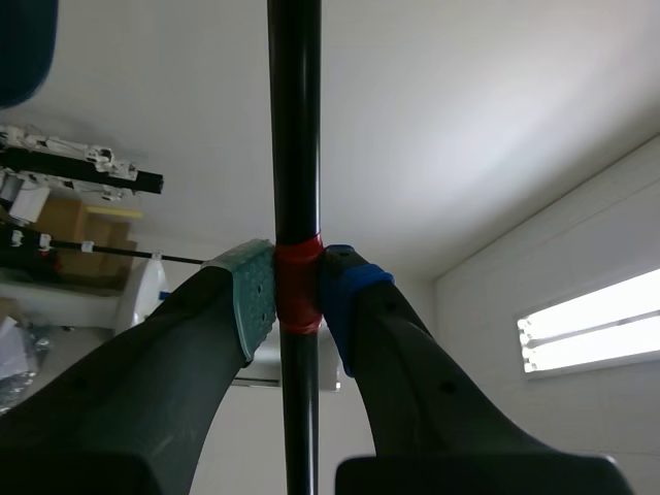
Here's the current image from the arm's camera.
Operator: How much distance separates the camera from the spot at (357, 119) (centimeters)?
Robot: 149.7 cm
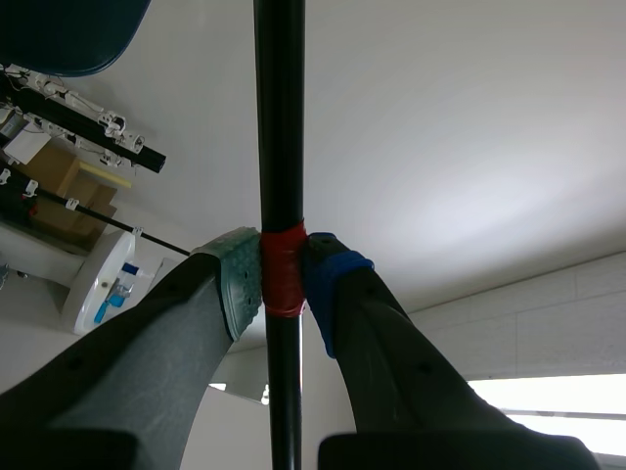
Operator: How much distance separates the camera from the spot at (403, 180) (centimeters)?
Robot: 153.6 cm
